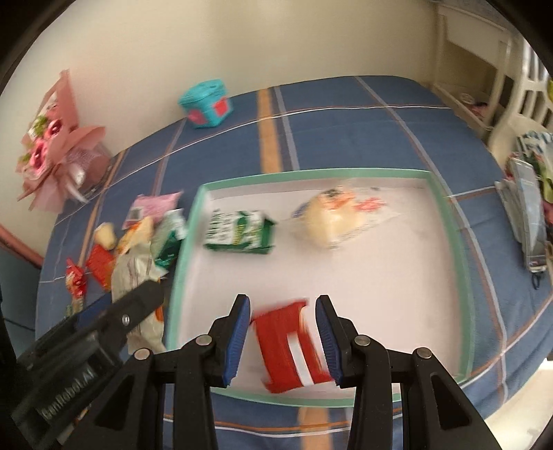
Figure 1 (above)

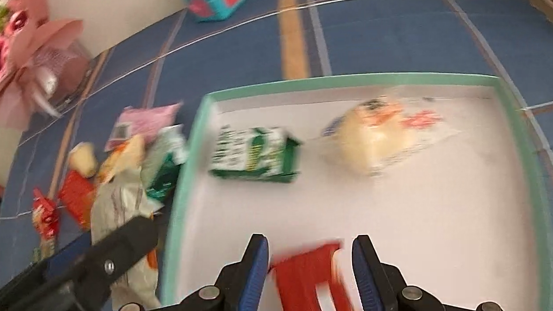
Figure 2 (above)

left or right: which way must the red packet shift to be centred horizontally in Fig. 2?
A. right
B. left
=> A
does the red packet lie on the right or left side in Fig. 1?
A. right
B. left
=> B
